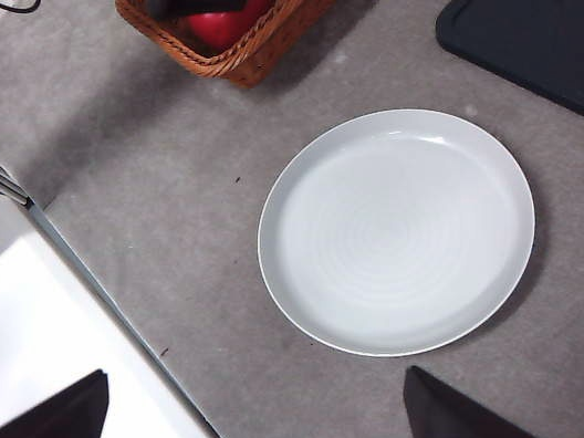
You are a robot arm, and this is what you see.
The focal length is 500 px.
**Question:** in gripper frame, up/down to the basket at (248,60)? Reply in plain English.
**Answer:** Should be 80 mm up.

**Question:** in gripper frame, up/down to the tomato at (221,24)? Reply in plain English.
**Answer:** Should be 109 mm up.

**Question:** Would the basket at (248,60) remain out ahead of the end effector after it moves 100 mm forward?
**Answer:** yes

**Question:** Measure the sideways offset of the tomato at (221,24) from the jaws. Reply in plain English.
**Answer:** 31 mm to the left, more or less.

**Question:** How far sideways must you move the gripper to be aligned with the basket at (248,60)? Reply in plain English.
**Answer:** Probably 7 mm to the left.

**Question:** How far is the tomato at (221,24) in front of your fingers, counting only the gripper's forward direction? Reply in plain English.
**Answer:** Looks like 383 mm.

